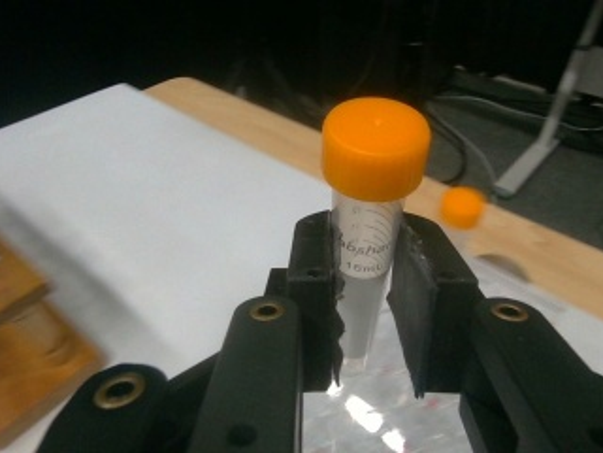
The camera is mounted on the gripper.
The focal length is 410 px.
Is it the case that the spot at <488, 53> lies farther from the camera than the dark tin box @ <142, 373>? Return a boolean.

Dark tin box not found

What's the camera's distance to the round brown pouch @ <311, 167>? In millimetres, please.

Not found

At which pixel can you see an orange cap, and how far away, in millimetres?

<374, 150>, 60 mm

